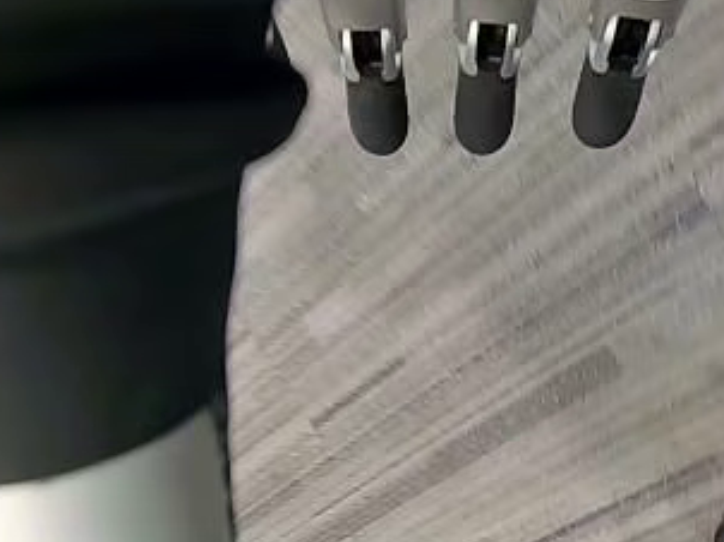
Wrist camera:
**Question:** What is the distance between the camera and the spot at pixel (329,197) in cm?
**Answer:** approx. 78.0 cm

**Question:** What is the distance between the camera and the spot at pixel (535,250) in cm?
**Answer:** approx. 64.6 cm

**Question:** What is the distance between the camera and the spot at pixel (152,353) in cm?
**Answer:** approx. 6.7 cm

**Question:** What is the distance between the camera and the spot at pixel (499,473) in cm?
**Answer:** approx. 72.0 cm

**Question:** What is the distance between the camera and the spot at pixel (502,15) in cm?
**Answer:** approx. 15.7 cm

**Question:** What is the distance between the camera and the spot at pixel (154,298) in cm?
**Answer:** approx. 6.6 cm

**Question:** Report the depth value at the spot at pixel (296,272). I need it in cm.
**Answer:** approx. 83.3 cm

